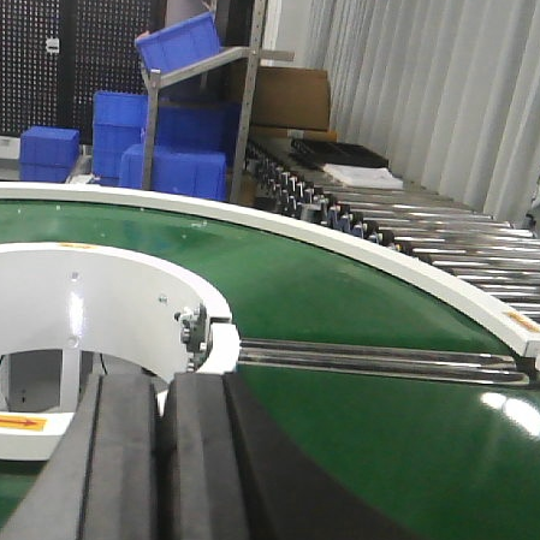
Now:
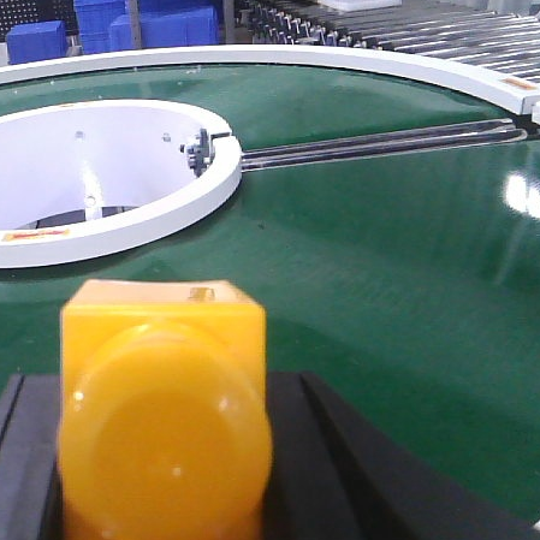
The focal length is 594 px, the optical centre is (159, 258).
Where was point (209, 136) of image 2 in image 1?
[208, 317]
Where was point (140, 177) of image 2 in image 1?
[127, 330]
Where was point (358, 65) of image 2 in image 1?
[362, 257]
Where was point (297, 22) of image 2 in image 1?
[302, 186]
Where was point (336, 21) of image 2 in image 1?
[339, 193]
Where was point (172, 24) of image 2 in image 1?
[183, 163]
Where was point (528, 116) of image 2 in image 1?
[531, 359]
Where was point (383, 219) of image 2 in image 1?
[383, 468]
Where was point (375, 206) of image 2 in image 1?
[375, 447]
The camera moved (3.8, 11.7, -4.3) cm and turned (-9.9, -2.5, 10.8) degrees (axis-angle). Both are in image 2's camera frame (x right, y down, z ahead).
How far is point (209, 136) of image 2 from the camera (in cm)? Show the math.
Match in image 1: (208, 317)
Lens distortion: small
Corrected for the turn = (208, 317) rotated by (9.9, 2.5, -10.8) degrees = (235, 202)
Shift in y = 202 - 136 = 66 px
Pixels from centre = 202 - 258 = -56 px
Depth = (focal length * move down - pixels from centre * move ahead) / shift = (594 * 11.7 - (-56) * (-4.3)) / 66 = (6949.8 - 240.8) / 66 = 6709 / 66 = 101.7 cm
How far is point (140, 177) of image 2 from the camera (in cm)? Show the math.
Match in image 1: (127, 330)
Lens distortion: small
Corrected for the turn = (127, 330) rotated by (9.9, 2.5, -10.8) degrees = (157, 230)
Shift in y = 230 - 177 = 53 px
Pixels from centre = 230 - 258 = -28 px
Depth = (focal length * move down - pixels from centre * move ahead) / shift = (594 * 11.7 - (-28) * (-4.3)) / 53 = (6949.8 - 120.4) / 53 = 6829.4 / 53 = 128.9 cm
